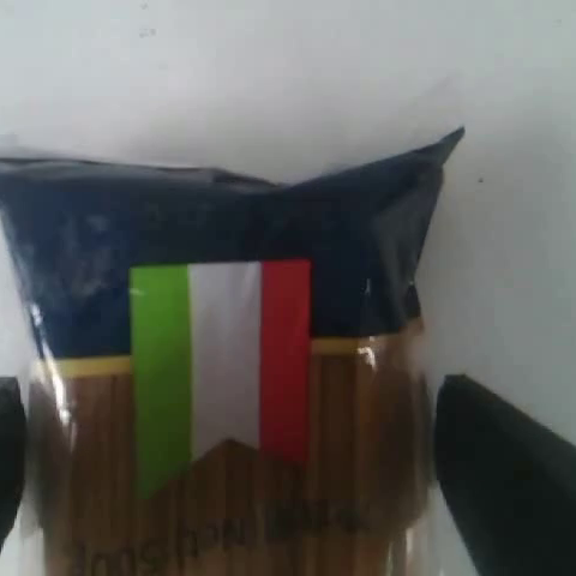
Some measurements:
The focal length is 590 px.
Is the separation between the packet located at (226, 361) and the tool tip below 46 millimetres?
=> Yes
